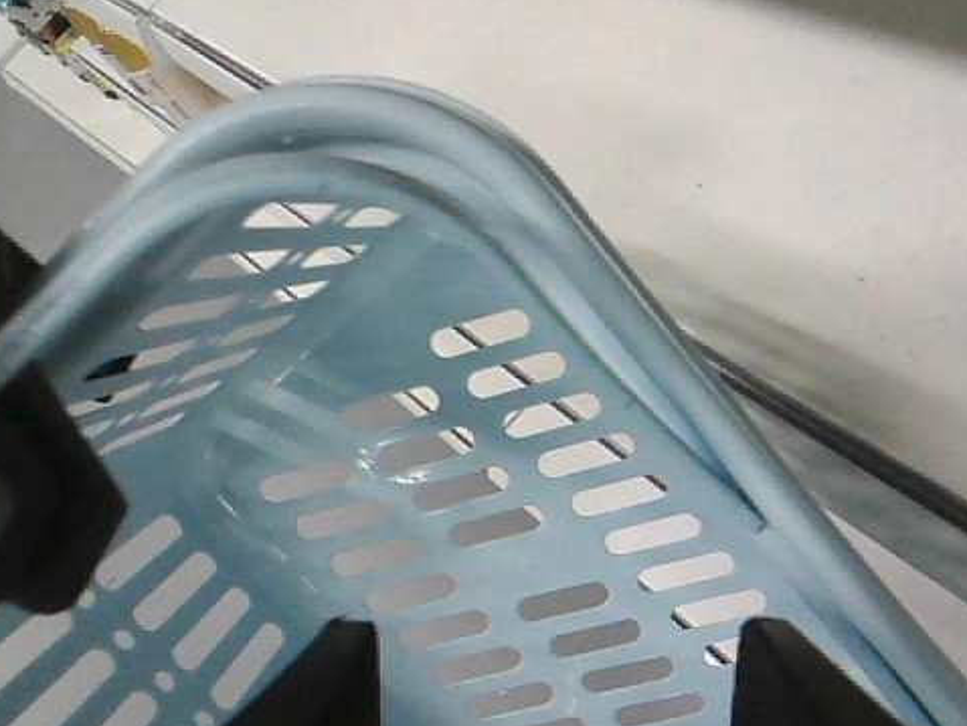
Ignoring sideways offset, the light blue basket is ahead of the fingertips along the tool axis by 0.177 metres.
Seen from the wrist camera, the light blue basket is offset from the fingertips by 0.044 metres to the left.
